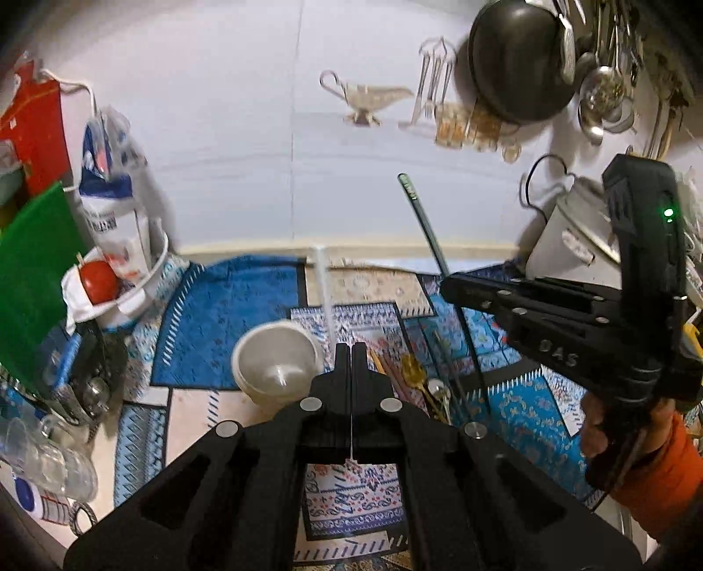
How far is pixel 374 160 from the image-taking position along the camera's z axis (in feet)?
1.276

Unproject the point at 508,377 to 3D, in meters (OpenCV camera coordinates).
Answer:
(0.247, 0.149, 0.356)

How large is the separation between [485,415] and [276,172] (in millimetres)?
468

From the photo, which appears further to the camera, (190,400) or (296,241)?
(296,241)

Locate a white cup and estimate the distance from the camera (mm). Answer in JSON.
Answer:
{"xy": [277, 360], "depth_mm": 297}

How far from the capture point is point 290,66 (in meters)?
0.265

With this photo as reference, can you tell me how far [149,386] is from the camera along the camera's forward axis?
28.0 centimetres

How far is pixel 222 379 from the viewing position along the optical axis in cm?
31.4

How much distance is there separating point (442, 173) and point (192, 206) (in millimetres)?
427

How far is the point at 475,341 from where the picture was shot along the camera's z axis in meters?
0.405

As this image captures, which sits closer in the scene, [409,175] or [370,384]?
[370,384]

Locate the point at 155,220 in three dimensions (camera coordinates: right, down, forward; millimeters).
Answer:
(-313, -100, 338)

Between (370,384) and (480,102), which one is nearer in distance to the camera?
(370,384)

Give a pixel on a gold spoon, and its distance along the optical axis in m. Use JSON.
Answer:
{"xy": [413, 369], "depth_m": 0.357}

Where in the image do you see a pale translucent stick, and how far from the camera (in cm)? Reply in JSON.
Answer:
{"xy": [323, 294], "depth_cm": 44.6}

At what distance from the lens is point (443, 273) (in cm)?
18.3

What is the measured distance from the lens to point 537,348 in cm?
9.3

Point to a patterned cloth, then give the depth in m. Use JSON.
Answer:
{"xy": [211, 308], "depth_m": 0.394}

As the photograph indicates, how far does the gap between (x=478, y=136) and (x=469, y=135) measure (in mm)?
19

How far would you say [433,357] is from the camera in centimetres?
37.9

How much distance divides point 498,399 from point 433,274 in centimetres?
26.9
